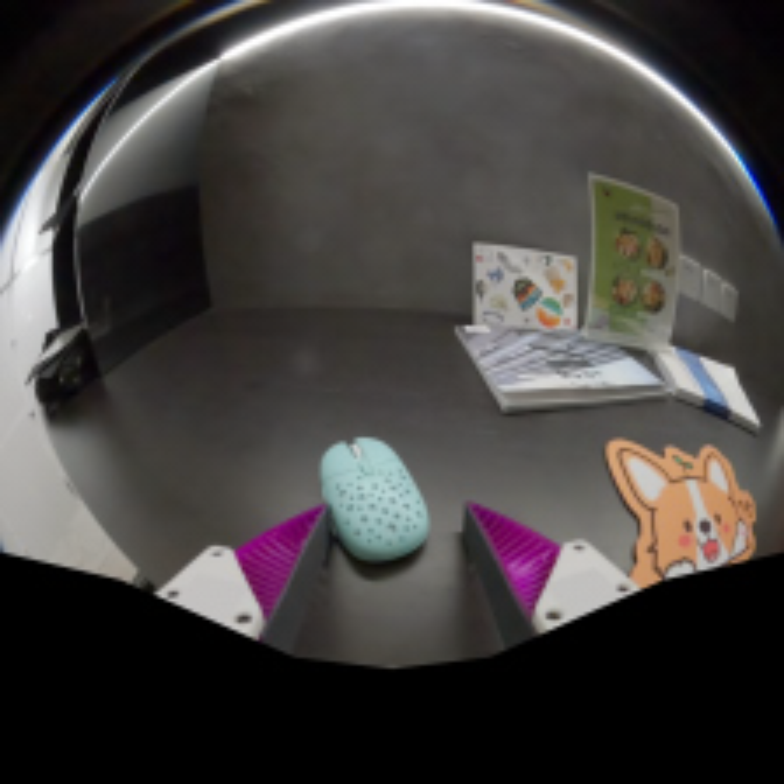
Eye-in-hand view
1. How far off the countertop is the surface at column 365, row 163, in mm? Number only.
315
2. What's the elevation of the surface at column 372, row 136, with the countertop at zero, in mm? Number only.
381
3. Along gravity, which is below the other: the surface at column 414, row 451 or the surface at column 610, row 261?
surface at column 414, row 451
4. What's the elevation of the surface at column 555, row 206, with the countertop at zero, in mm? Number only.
243
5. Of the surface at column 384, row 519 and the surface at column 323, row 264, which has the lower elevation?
surface at column 384, row 519
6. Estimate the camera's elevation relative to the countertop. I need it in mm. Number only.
179
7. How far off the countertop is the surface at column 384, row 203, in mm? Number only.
224
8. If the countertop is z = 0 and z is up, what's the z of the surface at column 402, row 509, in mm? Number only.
42
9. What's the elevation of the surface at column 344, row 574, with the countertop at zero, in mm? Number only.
0
